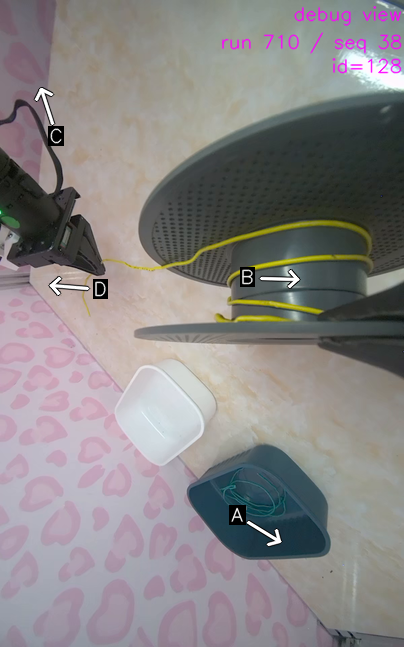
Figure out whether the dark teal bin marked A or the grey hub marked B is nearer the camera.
The grey hub.
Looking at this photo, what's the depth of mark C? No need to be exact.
47 centimetres.
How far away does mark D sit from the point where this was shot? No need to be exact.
64 centimetres.
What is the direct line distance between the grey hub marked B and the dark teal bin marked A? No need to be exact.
50 centimetres.
